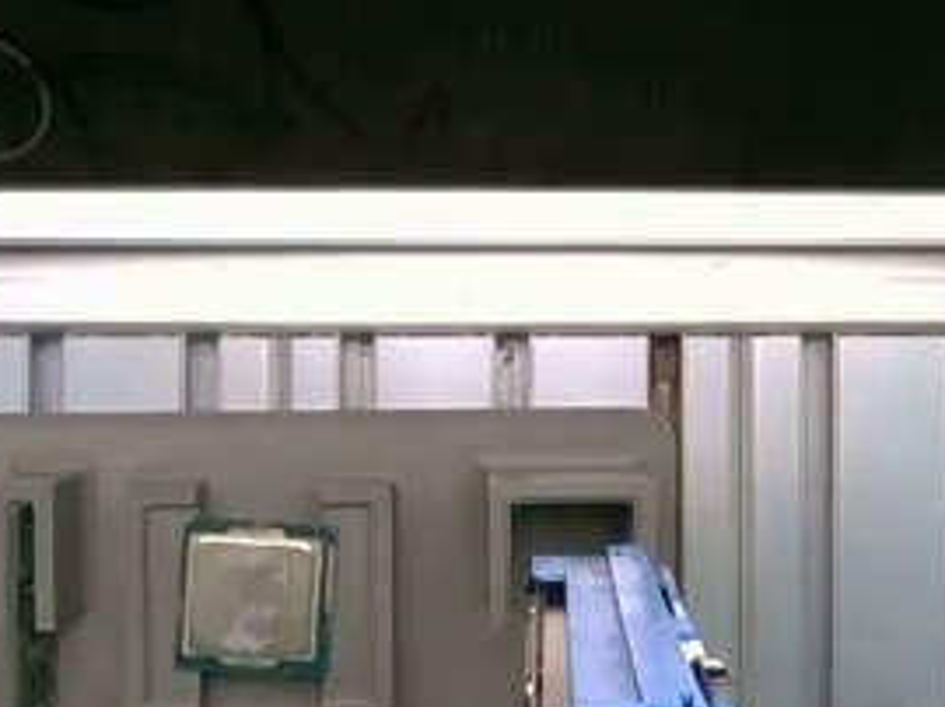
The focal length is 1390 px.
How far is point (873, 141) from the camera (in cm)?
119.1
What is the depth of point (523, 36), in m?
1.18
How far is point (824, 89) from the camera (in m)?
1.19
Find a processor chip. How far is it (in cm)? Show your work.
Pixel: (257, 582)
Edges: (184, 593), (328, 602)
Size in pixels = √((328 - 184)² + (602 - 593)²) = 144 px
Real size ≈ 3.5 cm
Distance from the camera = focal length · real size / size in pixels = 1390 · 3.5 / 144 = 33.8 cm
